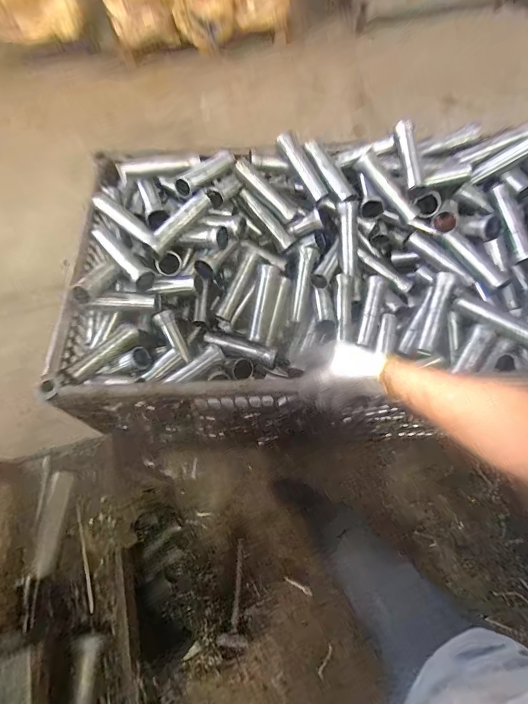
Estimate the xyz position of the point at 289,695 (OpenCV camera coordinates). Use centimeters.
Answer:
(6.9, 91.8, 103.3)

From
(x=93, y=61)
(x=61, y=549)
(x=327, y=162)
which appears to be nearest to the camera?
(x=61, y=549)

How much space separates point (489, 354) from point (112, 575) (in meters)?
0.874

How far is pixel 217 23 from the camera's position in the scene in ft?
6.219

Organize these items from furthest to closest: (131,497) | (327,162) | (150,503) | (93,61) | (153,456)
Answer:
1. (93,61)
2. (153,456)
3. (150,503)
4. (327,162)
5. (131,497)

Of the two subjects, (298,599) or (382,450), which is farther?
(382,450)

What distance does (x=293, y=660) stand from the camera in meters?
1.065

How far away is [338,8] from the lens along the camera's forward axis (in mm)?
2140

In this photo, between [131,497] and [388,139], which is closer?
[131,497]

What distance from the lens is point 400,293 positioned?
3.345 ft

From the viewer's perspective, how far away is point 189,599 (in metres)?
1.052

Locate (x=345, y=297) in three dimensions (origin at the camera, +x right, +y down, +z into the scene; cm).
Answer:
(20.3, -13.5, 95.7)

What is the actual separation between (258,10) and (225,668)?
2681 mm

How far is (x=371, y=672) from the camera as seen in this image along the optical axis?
1.017m

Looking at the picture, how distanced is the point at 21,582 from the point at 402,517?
1017 millimetres

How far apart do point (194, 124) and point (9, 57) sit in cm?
101.4

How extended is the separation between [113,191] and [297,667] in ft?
4.455

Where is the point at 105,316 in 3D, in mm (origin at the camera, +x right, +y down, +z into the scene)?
(-386, -87, 939)

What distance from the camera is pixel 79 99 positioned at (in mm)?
2159

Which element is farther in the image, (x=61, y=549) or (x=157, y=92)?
(x=157, y=92)

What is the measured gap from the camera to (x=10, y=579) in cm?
63.3

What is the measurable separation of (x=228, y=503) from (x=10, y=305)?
1.154 meters

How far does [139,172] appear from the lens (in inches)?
38.42
